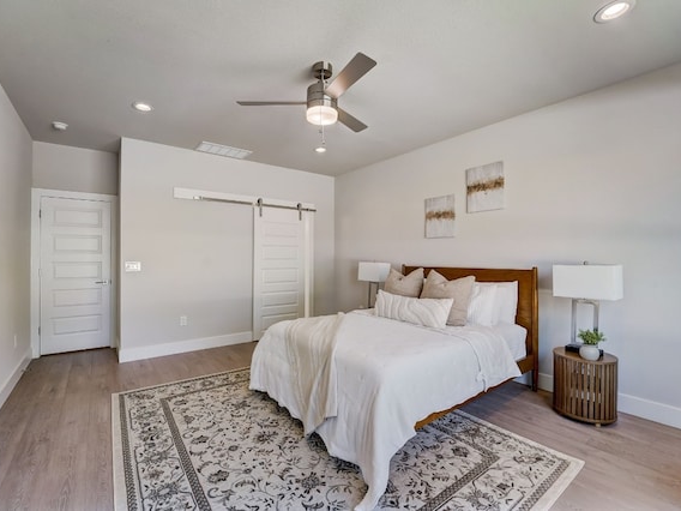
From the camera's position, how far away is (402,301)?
3330 millimetres

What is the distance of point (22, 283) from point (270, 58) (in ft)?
12.3

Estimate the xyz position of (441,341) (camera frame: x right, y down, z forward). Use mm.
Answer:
(751, 642, 2478)

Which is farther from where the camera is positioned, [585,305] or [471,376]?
[585,305]

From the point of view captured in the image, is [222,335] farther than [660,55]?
Yes

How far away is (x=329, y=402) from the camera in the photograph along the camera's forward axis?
2100mm

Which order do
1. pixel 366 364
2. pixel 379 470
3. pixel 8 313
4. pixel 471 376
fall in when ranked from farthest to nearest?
pixel 8 313, pixel 471 376, pixel 366 364, pixel 379 470

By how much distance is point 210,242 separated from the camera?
4608 millimetres

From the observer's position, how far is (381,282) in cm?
481

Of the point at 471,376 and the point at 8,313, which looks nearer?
the point at 471,376

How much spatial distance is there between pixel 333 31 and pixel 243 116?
1.58m

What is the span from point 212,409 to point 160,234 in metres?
2.51

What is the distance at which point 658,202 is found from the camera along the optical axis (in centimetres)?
269

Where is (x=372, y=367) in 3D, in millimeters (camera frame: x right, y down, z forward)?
(187, 679, 1987)

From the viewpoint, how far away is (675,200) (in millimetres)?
2620

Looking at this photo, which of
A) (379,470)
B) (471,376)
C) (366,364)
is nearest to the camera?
(379,470)

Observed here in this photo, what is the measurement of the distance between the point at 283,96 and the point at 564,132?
2645 mm

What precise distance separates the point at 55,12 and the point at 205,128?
177cm

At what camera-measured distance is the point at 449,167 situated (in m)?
4.12

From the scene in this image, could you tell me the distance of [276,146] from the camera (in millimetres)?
4284

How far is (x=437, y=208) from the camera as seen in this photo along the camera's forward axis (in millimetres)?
4244

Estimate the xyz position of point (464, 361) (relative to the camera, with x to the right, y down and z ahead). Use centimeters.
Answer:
(89, 77, 241)

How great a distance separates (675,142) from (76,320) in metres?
6.67
